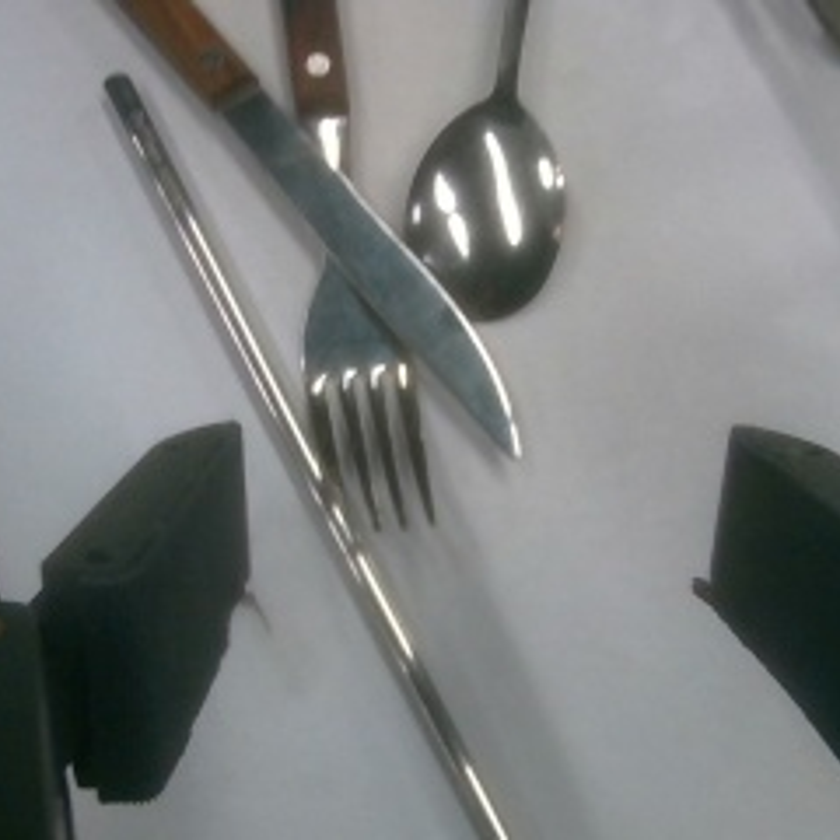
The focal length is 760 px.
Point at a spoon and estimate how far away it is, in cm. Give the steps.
Position in the image: (484, 187)
Edges: (430, 145), (560, 174)
Size in pixels = √((560 - 430)² + (174 - 145)²) = 133 px
Physical size ≈ 3.1 cm
Depth = focal length × physical size / size in pixels = 760 × 3.1 / 133 = 17.7 cm
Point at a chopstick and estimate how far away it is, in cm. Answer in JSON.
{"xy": [267, 404], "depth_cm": 16.9}
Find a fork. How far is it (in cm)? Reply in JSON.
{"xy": [383, 428], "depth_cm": 16.7}
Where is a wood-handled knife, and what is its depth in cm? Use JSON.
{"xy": [372, 225], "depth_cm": 17.6}
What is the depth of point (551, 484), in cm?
17.1
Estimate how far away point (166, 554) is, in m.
0.074
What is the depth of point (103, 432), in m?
0.164
